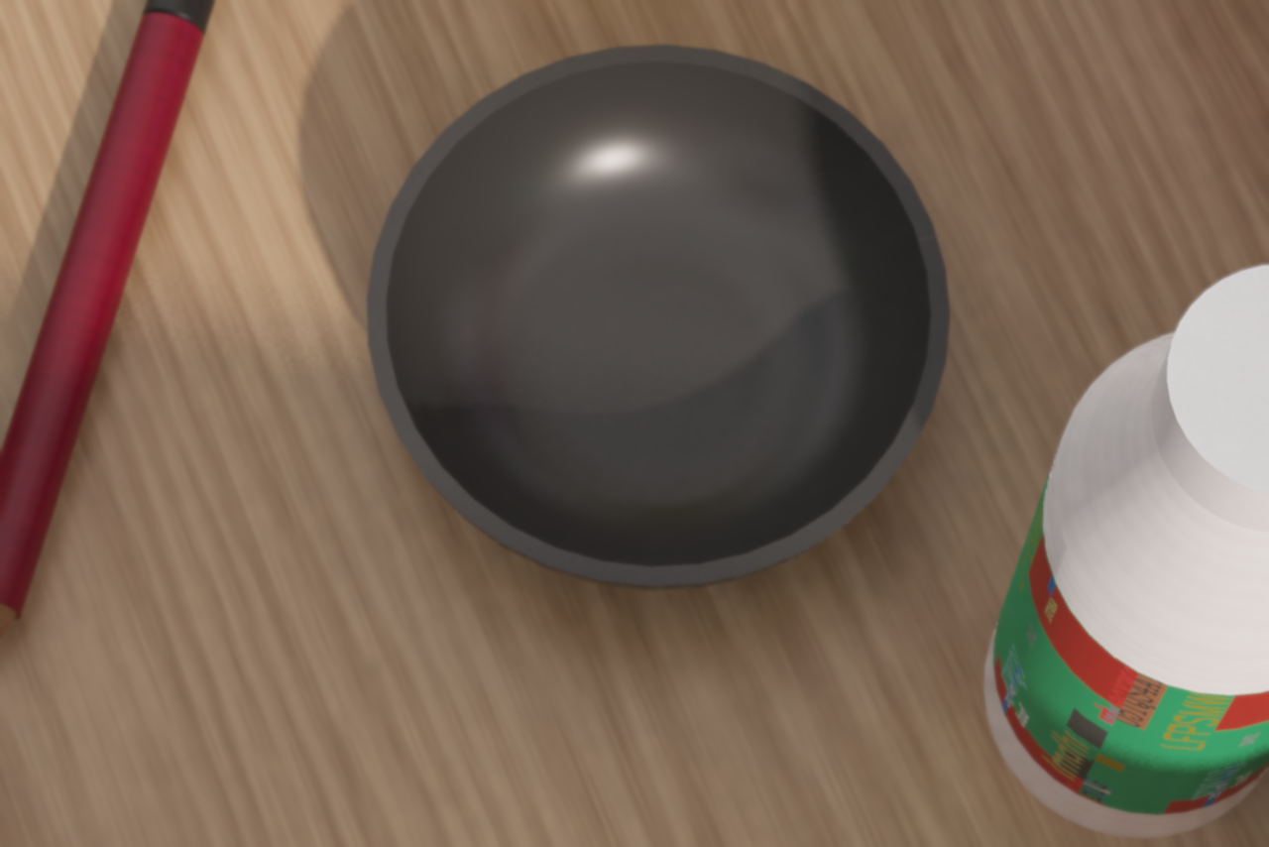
To grasp the bowl, the gripper must open about 9 centimetres.
The image puts the bowl at a depth of 56 centimetres.
